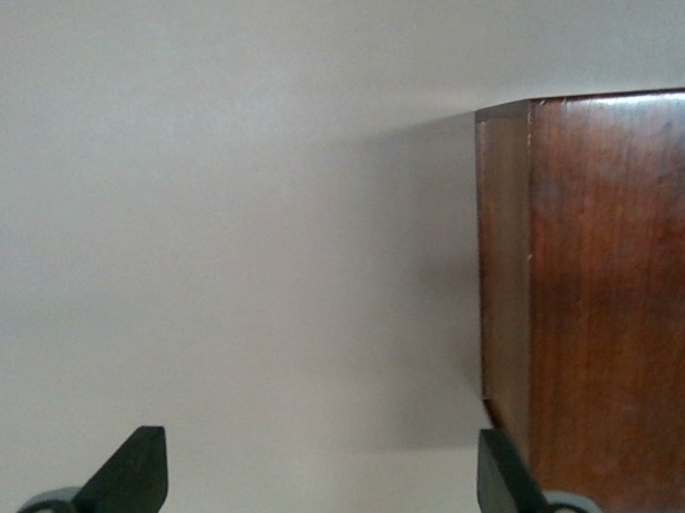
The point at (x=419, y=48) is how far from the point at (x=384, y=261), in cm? 23.7 centimeters
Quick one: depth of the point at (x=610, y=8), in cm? 54.0 centimeters
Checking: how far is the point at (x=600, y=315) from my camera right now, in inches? 15.6 inches
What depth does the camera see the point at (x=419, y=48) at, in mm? 562 millimeters
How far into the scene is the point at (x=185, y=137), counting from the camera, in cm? 60.2 centimeters
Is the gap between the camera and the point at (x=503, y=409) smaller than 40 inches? Yes
